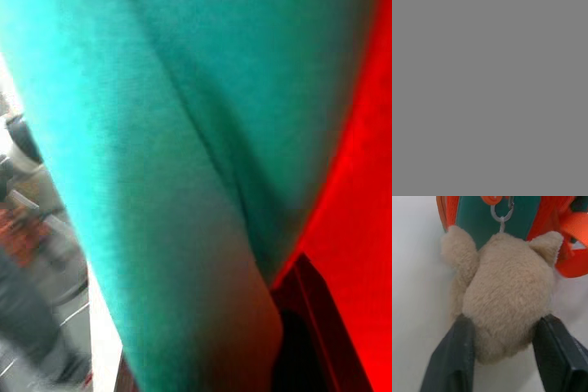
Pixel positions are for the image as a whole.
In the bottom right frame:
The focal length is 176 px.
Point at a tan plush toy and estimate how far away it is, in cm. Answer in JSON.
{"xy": [504, 307], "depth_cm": 8.1}
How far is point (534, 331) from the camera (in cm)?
8.5
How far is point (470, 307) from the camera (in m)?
0.087
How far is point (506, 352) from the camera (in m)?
0.087
